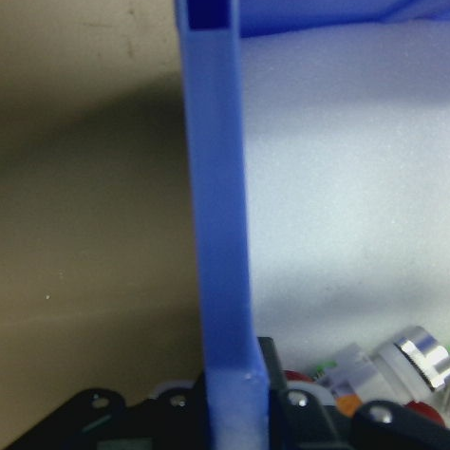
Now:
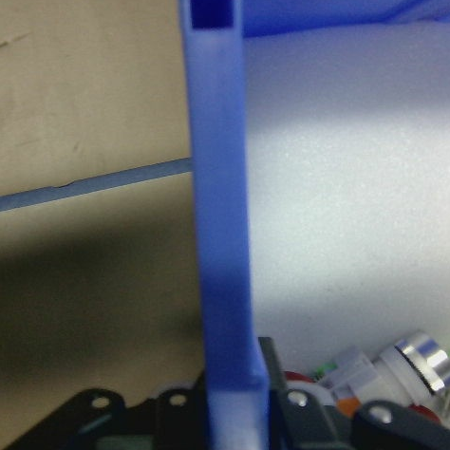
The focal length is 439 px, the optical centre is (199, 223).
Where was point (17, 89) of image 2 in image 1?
out of view
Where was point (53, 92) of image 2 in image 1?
out of view
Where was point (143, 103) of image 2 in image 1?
out of view
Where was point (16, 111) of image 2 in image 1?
out of view
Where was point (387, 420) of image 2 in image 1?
on the gripper
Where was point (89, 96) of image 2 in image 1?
out of view
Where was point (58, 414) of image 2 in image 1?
on the gripper
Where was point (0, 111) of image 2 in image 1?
out of view
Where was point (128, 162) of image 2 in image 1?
out of view
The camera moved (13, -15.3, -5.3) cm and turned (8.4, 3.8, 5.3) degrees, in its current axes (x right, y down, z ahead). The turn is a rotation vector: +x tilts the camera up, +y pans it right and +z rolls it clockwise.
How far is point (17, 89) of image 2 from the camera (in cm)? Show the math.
In image 1: out of view, so can't triangulate
Estimated depth ≈ 29.3 cm
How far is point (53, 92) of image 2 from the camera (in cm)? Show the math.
In image 1: out of view, so can't triangulate
Estimated depth ≈ 29.5 cm
